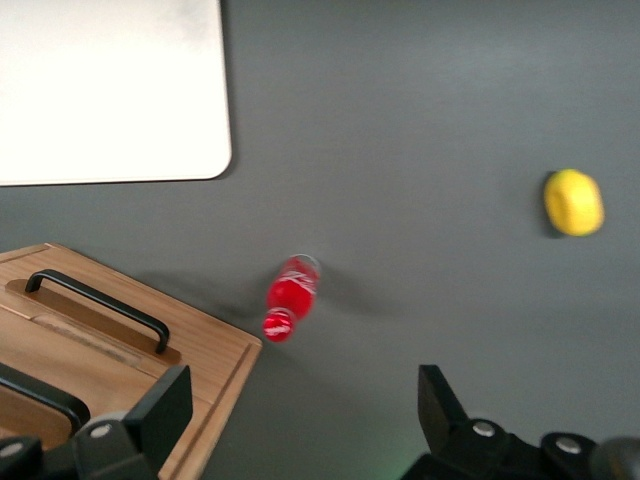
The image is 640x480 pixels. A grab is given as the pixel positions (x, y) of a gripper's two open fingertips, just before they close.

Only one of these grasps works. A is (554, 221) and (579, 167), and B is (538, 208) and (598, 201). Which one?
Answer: B

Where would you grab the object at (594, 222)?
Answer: [[544, 227], [595, 178]]

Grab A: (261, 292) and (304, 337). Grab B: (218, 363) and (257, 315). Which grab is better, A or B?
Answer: A

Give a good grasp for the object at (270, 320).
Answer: [[260, 303], [307, 319]]

